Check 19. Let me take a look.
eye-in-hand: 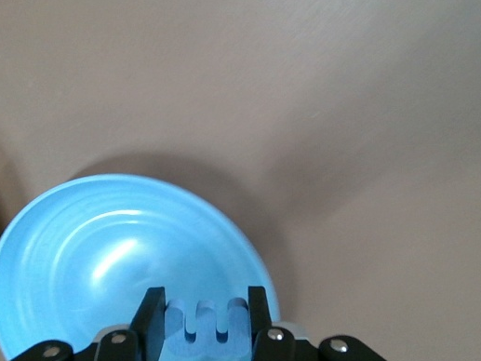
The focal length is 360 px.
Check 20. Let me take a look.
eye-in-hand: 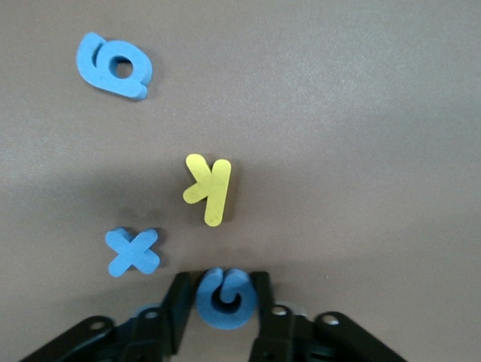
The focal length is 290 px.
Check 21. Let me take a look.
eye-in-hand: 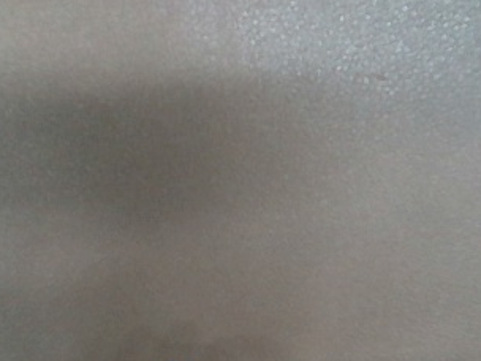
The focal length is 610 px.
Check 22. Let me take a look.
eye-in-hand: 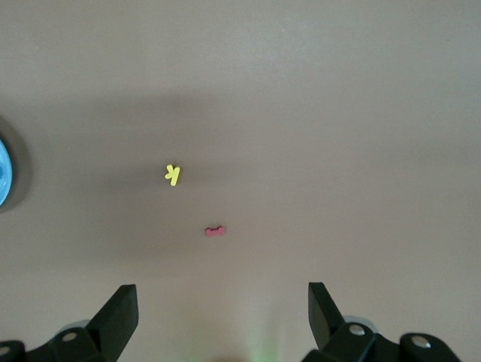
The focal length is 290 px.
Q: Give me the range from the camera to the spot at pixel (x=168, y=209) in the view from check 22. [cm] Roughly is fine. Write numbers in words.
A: fifty-two centimetres
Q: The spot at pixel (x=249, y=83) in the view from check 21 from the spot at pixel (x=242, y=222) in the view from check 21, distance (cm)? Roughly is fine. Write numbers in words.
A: three centimetres
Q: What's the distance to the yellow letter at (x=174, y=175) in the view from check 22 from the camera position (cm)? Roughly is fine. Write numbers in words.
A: forty-nine centimetres
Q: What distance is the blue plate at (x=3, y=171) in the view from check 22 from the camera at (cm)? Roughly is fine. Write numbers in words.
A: forty-seven centimetres
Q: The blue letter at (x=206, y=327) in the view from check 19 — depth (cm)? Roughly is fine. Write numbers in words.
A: fifteen centimetres
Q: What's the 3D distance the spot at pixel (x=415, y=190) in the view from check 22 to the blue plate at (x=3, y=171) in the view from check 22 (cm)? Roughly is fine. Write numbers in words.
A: seventy-two centimetres
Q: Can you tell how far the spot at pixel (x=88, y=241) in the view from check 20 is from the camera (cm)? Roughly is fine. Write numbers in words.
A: fifteen centimetres
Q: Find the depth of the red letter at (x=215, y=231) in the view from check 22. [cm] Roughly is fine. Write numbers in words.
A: fifty-four centimetres
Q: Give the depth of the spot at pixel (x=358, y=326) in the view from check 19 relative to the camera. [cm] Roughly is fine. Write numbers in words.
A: twenty-five centimetres
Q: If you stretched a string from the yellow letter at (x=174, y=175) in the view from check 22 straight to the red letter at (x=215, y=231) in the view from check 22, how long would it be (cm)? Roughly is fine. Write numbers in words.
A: thirteen centimetres
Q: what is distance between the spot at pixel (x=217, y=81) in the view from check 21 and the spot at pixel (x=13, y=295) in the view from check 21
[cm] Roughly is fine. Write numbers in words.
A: seven centimetres
